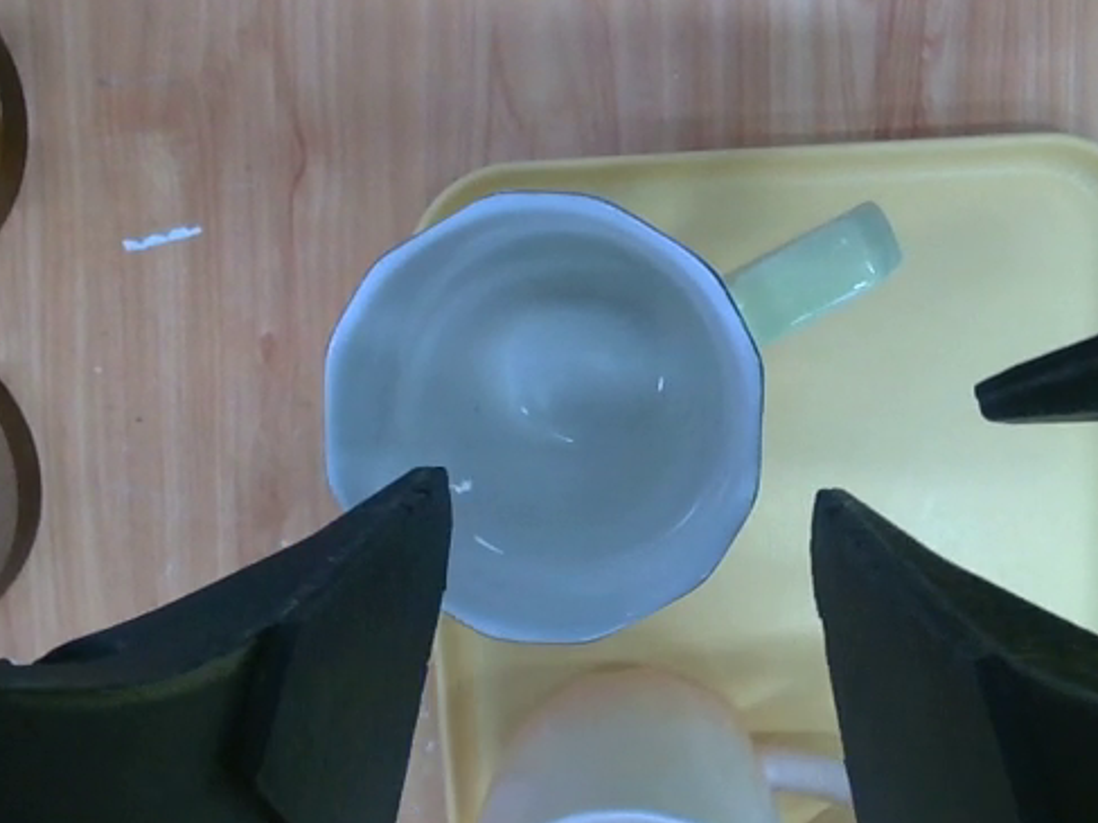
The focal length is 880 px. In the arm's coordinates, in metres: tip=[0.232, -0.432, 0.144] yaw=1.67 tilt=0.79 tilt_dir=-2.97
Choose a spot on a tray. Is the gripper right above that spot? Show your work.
Tray: at (1024, 267)
Where the gripper would land: (644, 452)
Offset right in the picture ≈ 0.108 m
Offset up in the picture ≈ 0.048 m
Picture right, in the arm's axes = (cos(yaw), sin(yaw)) = (cos(1.67), sin(1.67)) = (-0.099, 0.995)
Picture up, in the arm's axes = (-sin(yaw), cos(yaw)) = (-0.995, -0.099)
Move = offset right · picture right + offset up · picture up = 0.108 · (-0.099, 0.995) + 0.048 · (-0.995, -0.099) = (-0.058, 0.103) m
Goal = tip + move = (0.232, -0.432) + (-0.058, 0.103) = (0.174, -0.329) m
Length of the move = √((-0.058)² + 0.103²) = 0.118 m
Lined up (within 0.02 m)? 0.118 ≥ 0.02, so no
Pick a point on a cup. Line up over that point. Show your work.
Cup: at (544, 418)
Where the gripper would land: (644, 452)
Offset right in the picture ≈ -0.023 m
Offset up in the picture ≈ 0.006 m
Picture right, in the arm's axes = (cos(yaw), sin(yaw)) = (cos(1.67), sin(1.67)) = (-0.099, 0.995)
Picture up, in the arm's axes = (-sin(yaw), cos(yaw)) = (-0.995, -0.099)
Move = offset right · picture right + offset up · picture up = -0.023 · (-0.099, 0.995) + 0.006 · (-0.995, -0.099) = (-0.004, -0.023) m
Goal = tip + move = (0.232, -0.432) + (-0.004, -0.023) = (0.228, -0.455) m
Length of the move = √((-0.004)² + (-0.023)²) = 0.023 m
Already lined up (within 0.02 m)? 0.023 ≥ 0.02, so no
